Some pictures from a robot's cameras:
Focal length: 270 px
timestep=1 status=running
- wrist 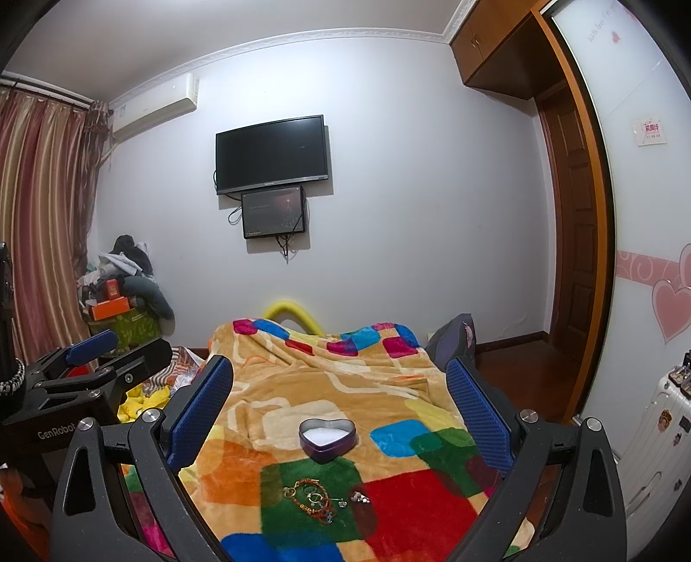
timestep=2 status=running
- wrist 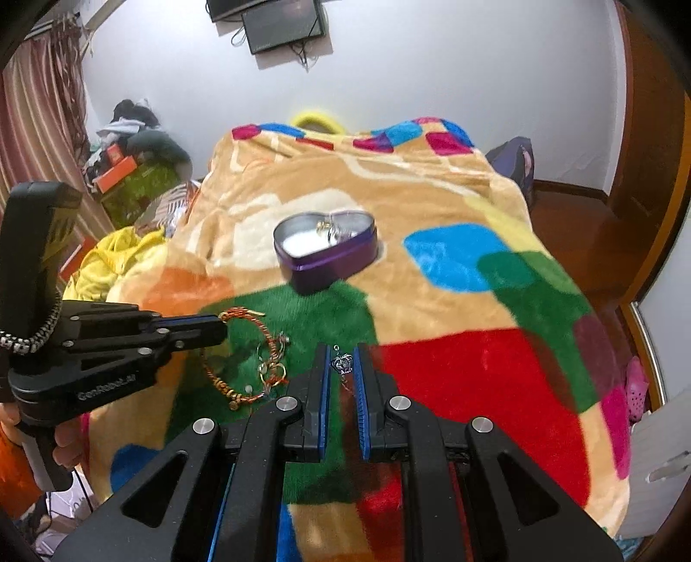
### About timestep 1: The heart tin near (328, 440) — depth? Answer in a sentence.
The heart tin near (328, 440) lies at roughly 40 cm from the camera.

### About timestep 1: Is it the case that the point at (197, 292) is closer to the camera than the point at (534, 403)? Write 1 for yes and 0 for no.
0

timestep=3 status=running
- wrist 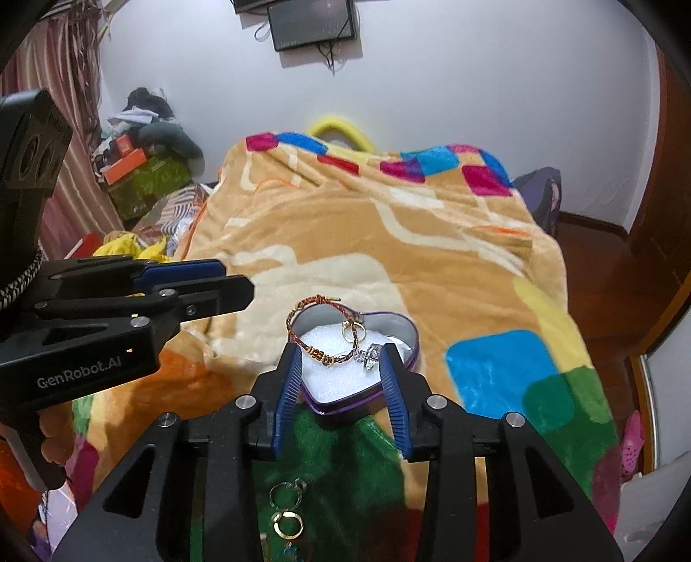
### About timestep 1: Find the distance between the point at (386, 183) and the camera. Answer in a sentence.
Relative to the camera, the point at (386, 183) sits at a depth of 157 cm.

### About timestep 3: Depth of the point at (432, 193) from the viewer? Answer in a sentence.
Measured from the camera, the point at (432, 193) is 55 cm away.

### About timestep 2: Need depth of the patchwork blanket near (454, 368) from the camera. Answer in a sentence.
The patchwork blanket near (454, 368) has a depth from the camera of 15 cm.

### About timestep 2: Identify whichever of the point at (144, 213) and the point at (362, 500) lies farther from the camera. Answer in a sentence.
Of the pair the point at (144, 213) and the point at (362, 500), the one farther out is the point at (144, 213).

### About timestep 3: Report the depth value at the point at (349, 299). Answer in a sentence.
The range from the camera to the point at (349, 299) is 26 cm.

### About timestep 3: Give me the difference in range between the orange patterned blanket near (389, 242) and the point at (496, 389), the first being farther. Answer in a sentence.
From the camera, the orange patterned blanket near (389, 242) is more distant than the point at (496, 389) by 13 cm.

